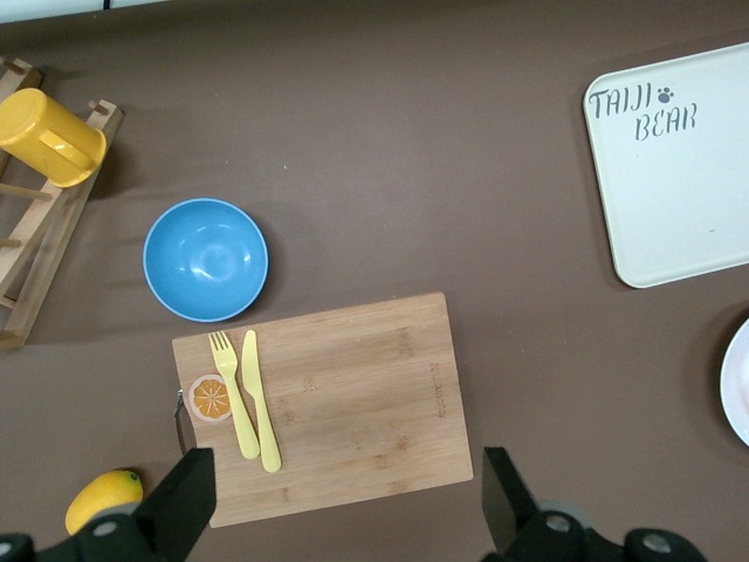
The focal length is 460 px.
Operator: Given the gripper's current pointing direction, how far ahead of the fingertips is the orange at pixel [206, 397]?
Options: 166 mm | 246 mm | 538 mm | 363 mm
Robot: 363 mm
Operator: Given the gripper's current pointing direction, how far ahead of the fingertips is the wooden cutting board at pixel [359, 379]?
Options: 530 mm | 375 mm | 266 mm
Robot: 375 mm
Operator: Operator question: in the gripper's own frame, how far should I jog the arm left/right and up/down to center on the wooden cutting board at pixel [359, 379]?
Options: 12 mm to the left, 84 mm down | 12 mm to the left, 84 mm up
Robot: 12 mm to the left, 84 mm down
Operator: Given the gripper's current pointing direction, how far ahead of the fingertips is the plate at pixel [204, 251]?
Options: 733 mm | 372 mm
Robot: 372 mm
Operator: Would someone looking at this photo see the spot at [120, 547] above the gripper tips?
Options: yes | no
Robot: no
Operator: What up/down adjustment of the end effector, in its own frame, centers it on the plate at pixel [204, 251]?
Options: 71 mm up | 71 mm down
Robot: 71 mm up
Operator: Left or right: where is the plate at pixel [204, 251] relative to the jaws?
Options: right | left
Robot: left
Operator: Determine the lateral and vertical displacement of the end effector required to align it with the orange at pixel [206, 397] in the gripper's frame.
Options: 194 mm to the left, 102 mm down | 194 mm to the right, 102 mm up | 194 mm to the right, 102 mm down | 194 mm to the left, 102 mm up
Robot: 194 mm to the left, 102 mm down
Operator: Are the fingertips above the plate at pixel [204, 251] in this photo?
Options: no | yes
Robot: no
